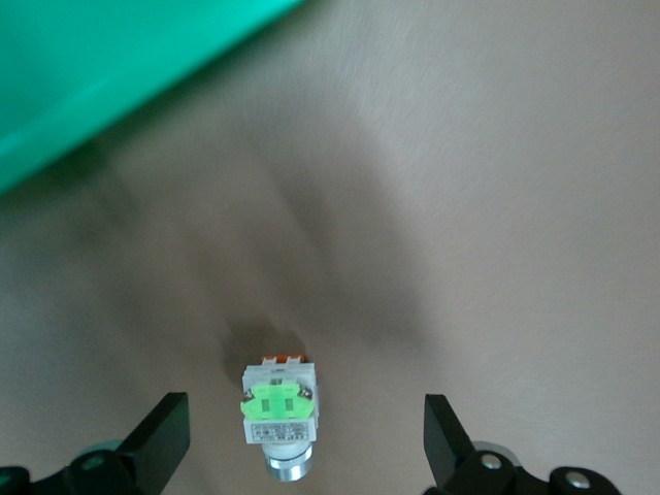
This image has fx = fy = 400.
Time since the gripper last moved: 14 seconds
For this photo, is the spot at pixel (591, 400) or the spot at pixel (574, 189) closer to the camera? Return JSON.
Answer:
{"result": "spot at pixel (574, 189)"}
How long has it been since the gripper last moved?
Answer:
14 seconds
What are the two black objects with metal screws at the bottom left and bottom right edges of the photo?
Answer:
Gripper fingers
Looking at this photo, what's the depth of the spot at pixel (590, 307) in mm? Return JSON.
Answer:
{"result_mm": 216}
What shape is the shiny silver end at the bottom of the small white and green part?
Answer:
Round, like a short cylinder
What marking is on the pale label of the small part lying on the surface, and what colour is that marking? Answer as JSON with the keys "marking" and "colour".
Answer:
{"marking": "printed text", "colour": "black"}
